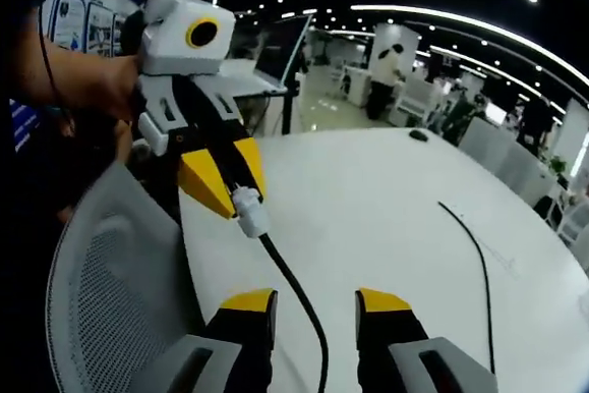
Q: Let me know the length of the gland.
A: About 3.2 centimeters.
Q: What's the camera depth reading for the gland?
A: The depth is 12.4 centimeters.
